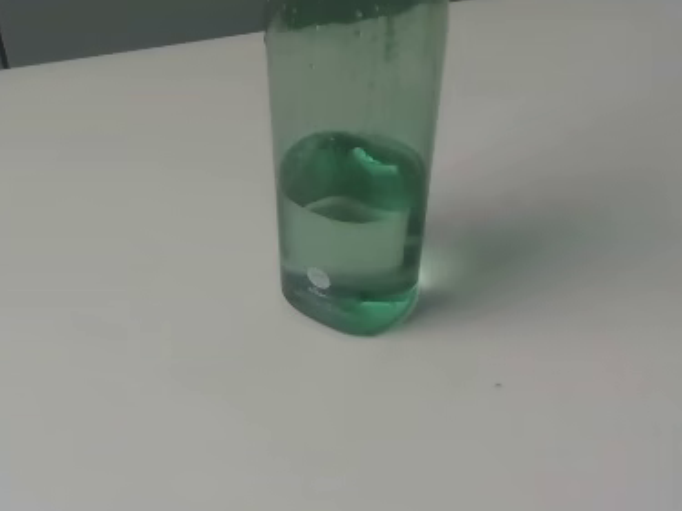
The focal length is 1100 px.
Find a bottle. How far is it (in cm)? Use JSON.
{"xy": [355, 39], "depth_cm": 40.2}
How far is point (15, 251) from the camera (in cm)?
56.1
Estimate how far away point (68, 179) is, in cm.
59.9
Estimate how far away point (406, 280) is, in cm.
49.6
